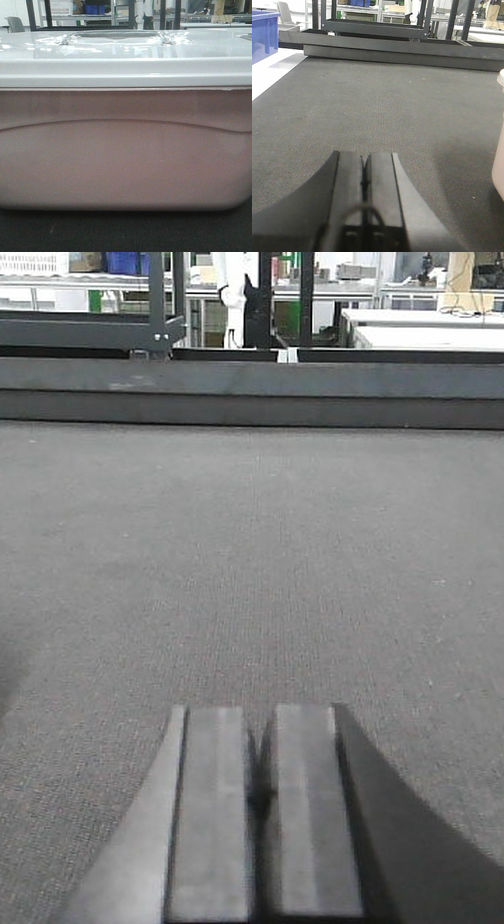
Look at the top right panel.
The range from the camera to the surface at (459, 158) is 0.407 m.
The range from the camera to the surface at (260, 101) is 0.555 m.
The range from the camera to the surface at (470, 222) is 0.290 m.
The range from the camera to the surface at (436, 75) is 0.848 m.
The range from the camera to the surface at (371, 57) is 0.915 m.
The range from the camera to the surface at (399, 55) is 0.921 m.
